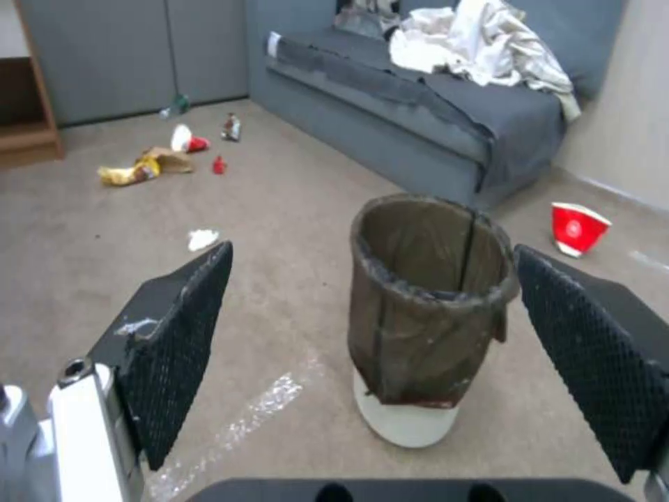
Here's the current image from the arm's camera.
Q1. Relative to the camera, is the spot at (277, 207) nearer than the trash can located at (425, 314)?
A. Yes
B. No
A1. B.

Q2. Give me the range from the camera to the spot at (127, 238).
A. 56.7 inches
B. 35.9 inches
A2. B.

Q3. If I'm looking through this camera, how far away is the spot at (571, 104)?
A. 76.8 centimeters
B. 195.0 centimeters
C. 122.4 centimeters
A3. C.

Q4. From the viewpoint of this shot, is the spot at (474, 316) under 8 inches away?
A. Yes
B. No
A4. B.

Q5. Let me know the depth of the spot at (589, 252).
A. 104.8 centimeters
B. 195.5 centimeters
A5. A.

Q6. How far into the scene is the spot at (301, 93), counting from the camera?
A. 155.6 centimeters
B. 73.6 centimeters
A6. A.

